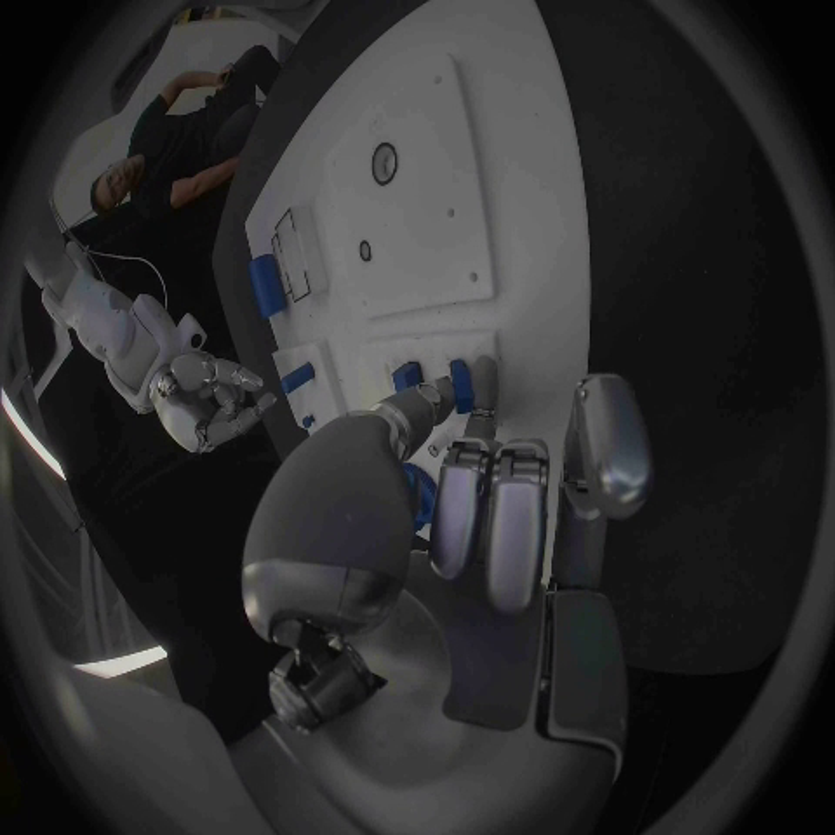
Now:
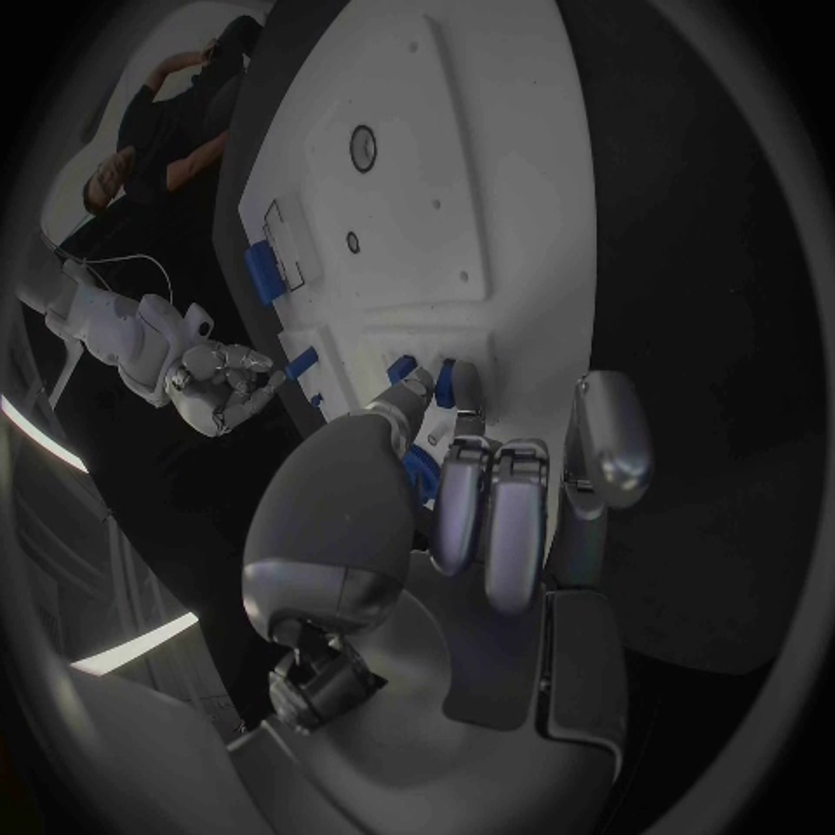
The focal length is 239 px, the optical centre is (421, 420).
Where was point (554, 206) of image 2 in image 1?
[553, 214]
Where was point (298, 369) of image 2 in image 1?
[293, 383]
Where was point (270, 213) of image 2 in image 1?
[282, 222]
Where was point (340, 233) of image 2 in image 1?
[352, 243]
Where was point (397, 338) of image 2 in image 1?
[402, 344]
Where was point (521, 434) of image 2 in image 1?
[521, 434]
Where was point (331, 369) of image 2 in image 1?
[327, 385]
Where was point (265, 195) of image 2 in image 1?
[277, 208]
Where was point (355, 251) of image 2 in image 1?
[367, 259]
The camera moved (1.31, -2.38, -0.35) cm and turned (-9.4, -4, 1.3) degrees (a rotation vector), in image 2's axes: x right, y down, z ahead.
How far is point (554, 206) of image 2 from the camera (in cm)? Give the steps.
Match in image 1: (553, 214)
Lens distortion: too large to triangulate
Estimated depth ≈ 7.2 cm
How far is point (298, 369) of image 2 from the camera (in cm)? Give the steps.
Match in image 1: (293, 383)
Lens distortion: too large to triangulate
Estimated depth ≈ 23.6 cm
